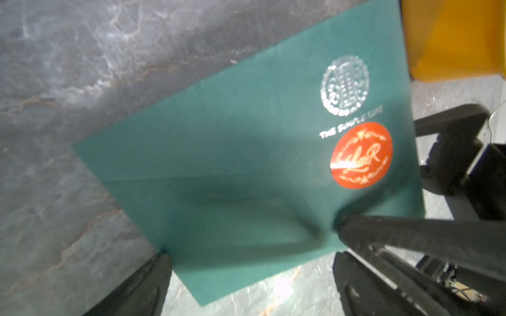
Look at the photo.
Drag the round red seal horizontally toward the nearest side edge of the frame. Which of its sides is at the back, right or left?
left
If you listed the objects in the order a Hebrew reader scans a line, which comes first, the round red seal or the dark green paper envelope?
the round red seal
